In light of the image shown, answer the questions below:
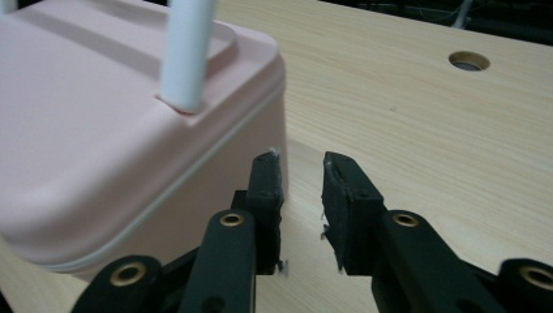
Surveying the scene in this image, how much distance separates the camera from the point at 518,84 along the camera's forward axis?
1.116 ft

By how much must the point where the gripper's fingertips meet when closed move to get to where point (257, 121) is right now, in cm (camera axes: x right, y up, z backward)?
(-2.0, 2.7, -5.8)

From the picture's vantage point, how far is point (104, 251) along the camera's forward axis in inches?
4.58

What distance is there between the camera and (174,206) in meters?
0.142

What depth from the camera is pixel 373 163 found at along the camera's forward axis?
0.282 metres

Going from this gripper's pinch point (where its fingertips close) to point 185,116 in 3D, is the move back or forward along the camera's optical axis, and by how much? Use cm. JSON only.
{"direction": "forward", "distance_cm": 2.2}

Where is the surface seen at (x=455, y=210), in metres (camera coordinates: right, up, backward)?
(0.155, -0.047, -0.242)

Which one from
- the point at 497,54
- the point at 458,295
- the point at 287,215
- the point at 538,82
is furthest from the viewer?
the point at 497,54

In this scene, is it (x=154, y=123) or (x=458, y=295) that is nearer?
(x=458, y=295)

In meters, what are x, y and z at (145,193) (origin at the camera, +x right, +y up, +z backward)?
(-0.057, -0.016, -0.124)

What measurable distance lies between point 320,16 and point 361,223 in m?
0.498

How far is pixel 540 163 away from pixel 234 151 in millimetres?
292

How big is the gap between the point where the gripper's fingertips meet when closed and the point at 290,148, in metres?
0.193

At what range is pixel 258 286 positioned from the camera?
21.8 cm

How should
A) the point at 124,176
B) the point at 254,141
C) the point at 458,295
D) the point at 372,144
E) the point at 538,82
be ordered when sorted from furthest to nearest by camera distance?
the point at 538,82 > the point at 372,144 > the point at 254,141 > the point at 124,176 > the point at 458,295

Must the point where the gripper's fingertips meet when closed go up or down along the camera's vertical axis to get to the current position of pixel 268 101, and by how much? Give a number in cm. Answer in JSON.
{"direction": "up", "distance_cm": 3.9}

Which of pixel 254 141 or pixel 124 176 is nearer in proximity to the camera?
pixel 124 176

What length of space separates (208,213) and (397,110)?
0.256 m

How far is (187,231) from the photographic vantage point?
6.21 inches

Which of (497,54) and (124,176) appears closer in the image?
(124,176)

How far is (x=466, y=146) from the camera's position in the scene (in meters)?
0.285

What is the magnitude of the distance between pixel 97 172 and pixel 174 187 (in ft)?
0.110

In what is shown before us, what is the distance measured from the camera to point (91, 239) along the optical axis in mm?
112

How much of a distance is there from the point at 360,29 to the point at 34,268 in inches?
19.75

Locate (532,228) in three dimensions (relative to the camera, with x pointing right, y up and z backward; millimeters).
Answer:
(207, -59, -227)

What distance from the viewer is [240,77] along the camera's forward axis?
155 millimetres

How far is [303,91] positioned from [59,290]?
31.3 centimetres
